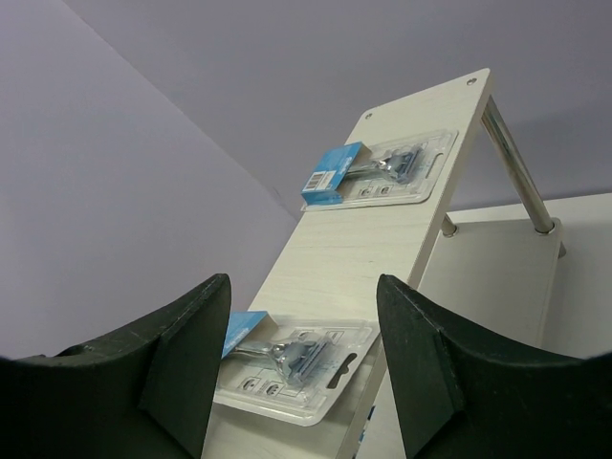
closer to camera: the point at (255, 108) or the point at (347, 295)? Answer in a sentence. That's the point at (347, 295).
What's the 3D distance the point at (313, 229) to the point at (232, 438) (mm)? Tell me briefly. ~237 millimeters
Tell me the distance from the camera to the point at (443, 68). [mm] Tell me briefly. 570 millimeters.
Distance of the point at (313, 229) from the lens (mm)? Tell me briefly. Maybe 459 millimeters.
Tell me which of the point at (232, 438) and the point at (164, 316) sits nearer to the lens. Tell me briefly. Going with the point at (164, 316).
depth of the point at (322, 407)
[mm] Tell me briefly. Looks like 243 millimeters.
